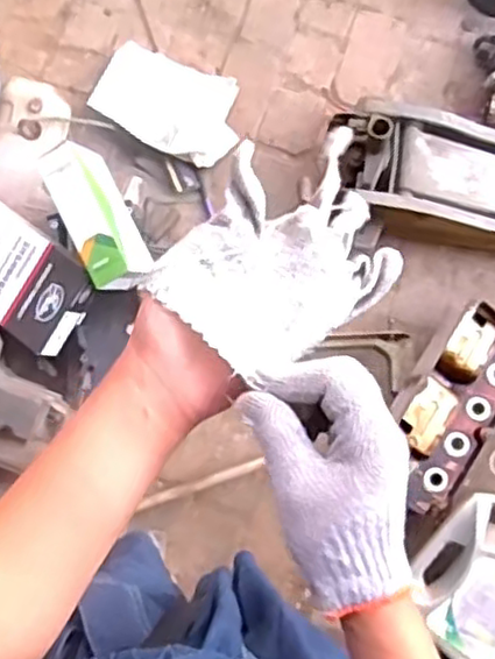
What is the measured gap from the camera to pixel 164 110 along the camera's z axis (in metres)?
1.607

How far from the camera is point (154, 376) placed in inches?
16.71

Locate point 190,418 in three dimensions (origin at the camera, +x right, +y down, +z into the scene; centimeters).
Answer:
(-3.3, 5.1, 43.0)

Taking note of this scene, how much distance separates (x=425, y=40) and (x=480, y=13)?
126 millimetres

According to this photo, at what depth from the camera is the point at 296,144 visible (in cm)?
164.5

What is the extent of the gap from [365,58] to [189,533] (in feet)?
3.498

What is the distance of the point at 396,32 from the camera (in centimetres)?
174.0

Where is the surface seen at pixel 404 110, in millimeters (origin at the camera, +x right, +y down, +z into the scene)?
(299, -419, 1555)

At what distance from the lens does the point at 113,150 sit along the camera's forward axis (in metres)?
1.611

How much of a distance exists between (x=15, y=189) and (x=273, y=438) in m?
1.216

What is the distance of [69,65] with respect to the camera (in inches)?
65.21

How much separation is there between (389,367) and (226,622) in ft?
3.389

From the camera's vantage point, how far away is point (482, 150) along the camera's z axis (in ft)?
5.181

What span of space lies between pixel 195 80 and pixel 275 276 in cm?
130.0

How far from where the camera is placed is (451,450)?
1.457m

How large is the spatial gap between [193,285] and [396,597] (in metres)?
0.198

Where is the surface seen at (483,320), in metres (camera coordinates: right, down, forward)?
(0.442, -0.012, 1.494)

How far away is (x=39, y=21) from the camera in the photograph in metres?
1.682
